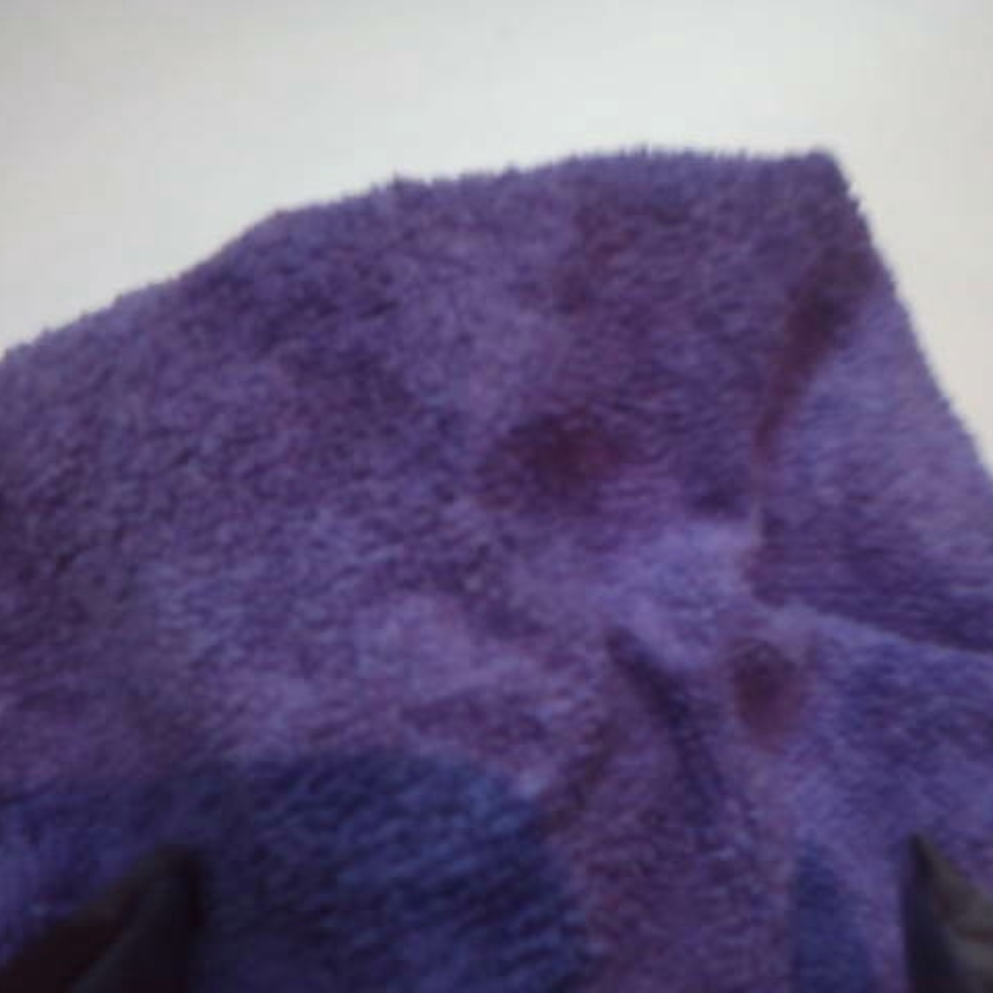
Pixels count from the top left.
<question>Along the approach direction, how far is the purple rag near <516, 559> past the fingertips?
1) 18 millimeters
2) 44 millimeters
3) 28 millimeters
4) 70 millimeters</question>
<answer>3)</answer>
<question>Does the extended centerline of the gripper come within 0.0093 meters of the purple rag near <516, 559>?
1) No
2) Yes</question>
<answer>1)</answer>
